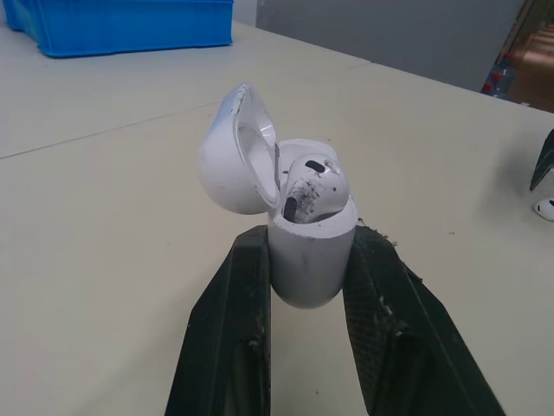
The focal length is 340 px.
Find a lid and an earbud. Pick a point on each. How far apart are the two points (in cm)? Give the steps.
Lid: pixel (239, 151), depth ≈ 6.6 cm
Earbud: pixel (316, 192), depth ≈ 7.1 cm
Offset in the image plane ≈ 1.7 cm
Depth offset = 7.1 - 6.6 = 0.5 cm
Distance = √(offset in the image plane² + depth offset²) = √(1.7² + 0.5²) = 1.8 cm
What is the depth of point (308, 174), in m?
0.07
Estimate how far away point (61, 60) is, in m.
0.44
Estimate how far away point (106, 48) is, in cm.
46.9
